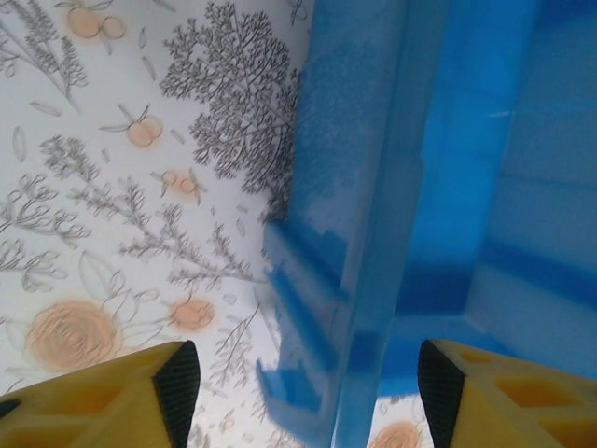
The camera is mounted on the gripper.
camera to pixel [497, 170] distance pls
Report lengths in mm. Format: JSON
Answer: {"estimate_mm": 218}
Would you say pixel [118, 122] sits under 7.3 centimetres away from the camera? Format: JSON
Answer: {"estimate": false}
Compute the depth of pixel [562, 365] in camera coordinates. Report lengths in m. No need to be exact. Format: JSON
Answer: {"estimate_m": 0.18}
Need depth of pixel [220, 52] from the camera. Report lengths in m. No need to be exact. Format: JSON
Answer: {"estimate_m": 0.16}
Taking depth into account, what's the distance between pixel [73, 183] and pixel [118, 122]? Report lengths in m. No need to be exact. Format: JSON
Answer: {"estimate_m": 0.03}
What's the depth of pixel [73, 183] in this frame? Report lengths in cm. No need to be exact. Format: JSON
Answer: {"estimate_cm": 16}
